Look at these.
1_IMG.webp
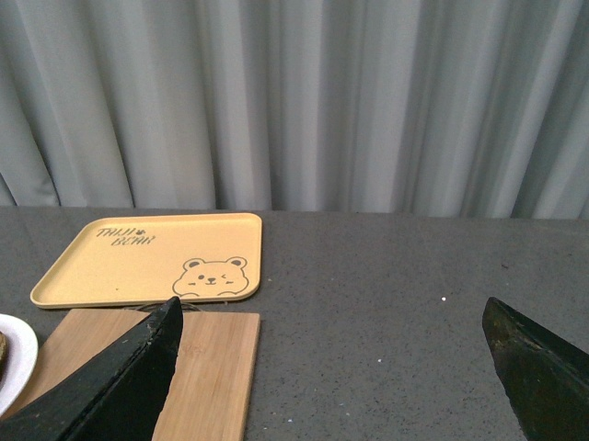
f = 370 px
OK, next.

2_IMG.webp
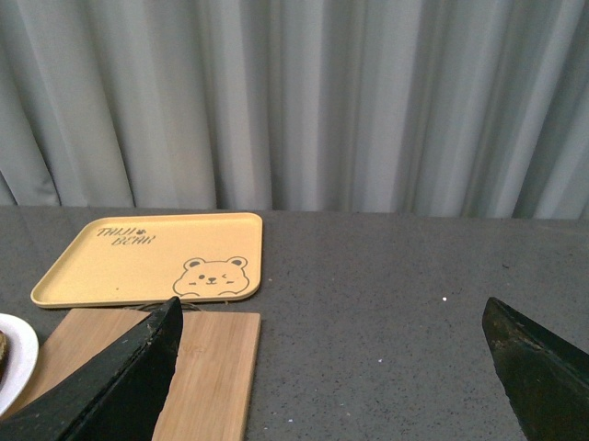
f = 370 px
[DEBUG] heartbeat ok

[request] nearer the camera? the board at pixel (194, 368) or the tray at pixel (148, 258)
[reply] the board
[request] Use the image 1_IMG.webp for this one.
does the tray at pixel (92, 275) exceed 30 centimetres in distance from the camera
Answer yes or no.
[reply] yes
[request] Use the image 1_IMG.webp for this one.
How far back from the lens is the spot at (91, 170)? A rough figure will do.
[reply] ~68 centimetres
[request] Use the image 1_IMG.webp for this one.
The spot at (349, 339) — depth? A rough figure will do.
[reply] ~43 centimetres
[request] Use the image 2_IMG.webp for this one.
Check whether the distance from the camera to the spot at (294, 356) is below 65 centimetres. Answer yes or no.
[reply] yes
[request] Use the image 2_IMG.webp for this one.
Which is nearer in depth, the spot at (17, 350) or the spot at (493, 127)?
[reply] the spot at (17, 350)
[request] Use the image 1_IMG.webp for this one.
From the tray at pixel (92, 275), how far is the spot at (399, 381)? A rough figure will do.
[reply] ~45 centimetres
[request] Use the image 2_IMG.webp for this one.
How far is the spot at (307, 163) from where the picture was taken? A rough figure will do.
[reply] ~69 centimetres
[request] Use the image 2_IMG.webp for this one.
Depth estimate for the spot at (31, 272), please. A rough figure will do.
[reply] ~55 centimetres
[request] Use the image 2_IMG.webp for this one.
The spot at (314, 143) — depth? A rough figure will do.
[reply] ~66 centimetres
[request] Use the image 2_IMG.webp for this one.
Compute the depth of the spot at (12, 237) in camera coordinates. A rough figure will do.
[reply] ~64 centimetres
